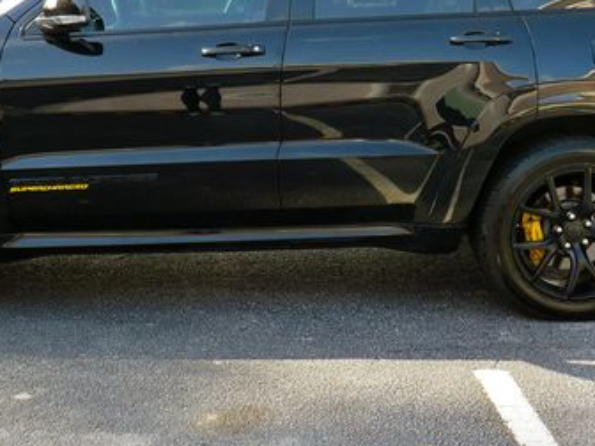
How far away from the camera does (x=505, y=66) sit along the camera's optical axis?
420cm

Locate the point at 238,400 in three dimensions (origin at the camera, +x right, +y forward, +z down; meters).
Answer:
(-0.22, 3.51, 0.66)

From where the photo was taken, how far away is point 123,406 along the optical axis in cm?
343

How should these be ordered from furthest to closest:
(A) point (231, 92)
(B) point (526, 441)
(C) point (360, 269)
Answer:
(C) point (360, 269)
(A) point (231, 92)
(B) point (526, 441)

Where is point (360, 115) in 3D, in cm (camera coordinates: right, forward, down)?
(28, 414, -47)

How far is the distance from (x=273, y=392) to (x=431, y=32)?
1733mm

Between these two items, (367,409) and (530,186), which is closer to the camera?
(367,409)

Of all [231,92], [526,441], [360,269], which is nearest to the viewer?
[526,441]

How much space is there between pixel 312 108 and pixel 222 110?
1.30 ft

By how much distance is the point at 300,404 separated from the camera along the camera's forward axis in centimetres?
350

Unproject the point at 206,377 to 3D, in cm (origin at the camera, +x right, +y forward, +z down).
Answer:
(-36, 371, 61)

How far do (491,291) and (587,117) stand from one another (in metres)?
1.03

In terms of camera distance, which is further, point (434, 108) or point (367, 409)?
point (434, 108)

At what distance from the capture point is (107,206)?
13.4ft

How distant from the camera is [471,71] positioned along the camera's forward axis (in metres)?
4.18

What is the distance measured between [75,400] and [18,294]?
52.3 inches

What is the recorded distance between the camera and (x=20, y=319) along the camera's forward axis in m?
4.28

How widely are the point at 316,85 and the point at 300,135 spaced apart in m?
0.23

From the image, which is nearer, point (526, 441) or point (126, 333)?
point (526, 441)

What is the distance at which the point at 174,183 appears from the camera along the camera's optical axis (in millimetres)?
4073

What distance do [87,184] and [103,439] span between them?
49.8 inches

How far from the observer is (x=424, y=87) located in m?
4.16

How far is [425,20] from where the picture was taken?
419cm
